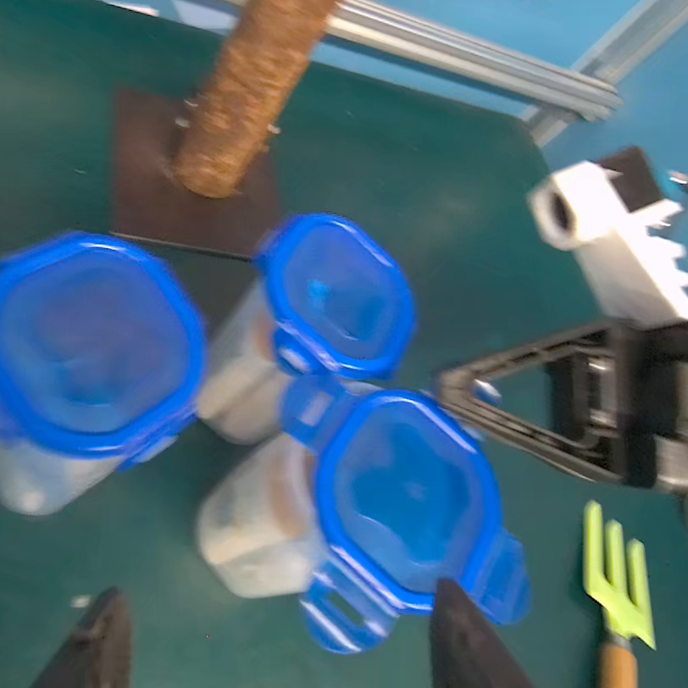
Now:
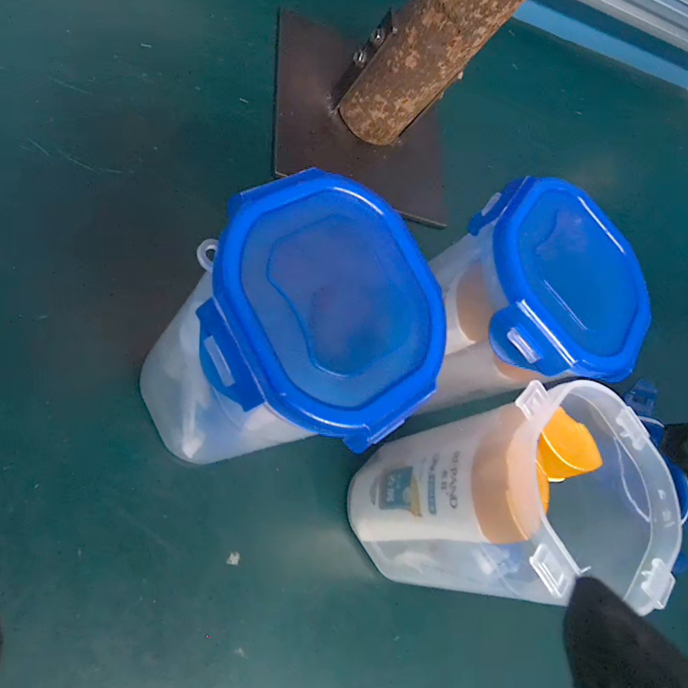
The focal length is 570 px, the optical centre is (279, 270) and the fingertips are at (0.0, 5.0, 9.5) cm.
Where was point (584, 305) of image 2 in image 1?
[349, 318]
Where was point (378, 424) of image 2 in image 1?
[137, 443]
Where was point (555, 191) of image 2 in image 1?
[323, 224]
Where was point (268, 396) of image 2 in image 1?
[25, 434]
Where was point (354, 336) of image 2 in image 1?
[113, 370]
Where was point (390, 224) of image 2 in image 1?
[151, 269]
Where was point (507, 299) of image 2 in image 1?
[276, 321]
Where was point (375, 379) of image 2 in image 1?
[134, 405]
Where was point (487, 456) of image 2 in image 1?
[278, 462]
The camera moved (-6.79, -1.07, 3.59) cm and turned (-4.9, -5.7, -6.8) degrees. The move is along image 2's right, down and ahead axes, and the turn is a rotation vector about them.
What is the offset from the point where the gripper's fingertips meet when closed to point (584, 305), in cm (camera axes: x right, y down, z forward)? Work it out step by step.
Match in image 1: (349, 318)
Lens distortion: small
Corrected for the turn = (349, 318) rotated by (4.9, 5.7, 6.8) degrees = (404, 281)
Parallax in x = 404 − 584 = -180 px
Pixels from centre = 404 − 279 = 125 px
Depth = (focal length × move right − pixels from centre × move ahead) ÷ parallax = (570 × (-6.79) − 125 × 3.59) ÷ (-180) = (-3870.3 − 448.75) ÷ (-180) = -4319.05 ÷ (-180) = 24.0 cm
Right of the camera ≈ 12.8 cm
Down from the camera ≈ 1.3 cm
From the fingertips = (right, down, depth) − fingertips = (12.8, 1.3, 24.0) − (0.0, 5.0, 9.5) = (12.8, -3.7, 14.5) cm
Would the fingertips close on that exact spot? no
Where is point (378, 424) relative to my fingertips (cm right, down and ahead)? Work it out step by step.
Match in image 1: (137, 443)
Lens distortion: small
Corrected for the turn = (137, 443) rotated by (4.9, 5.7, 6.8) degrees = (182, 374)
Parallax in x = 182 − 378 = -196 px
Pixels from centre = 182 − 279 = -97 px
Depth = (focal length × move right − pixels from centre × move ahead) ÷ parallax = (570 × (-6.79) − (-97) × 3.59) ÷ (-196) = (-3870.3 − (-348.23)) ÷ (-196) = -3522.07 ÷ (-196) = 18.0 cm
Right of the camera ≈ 3.1 cm
Down from the camera ≈ 4.5 cm
From the fingertips = (right, down, depth) − fingertips = (3.1, 4.5, 18.0) − (0.0, 5.0, 9.5) = (3.1, -0.5, 8.5) cm
Would the fingertips close on that exact spot? no
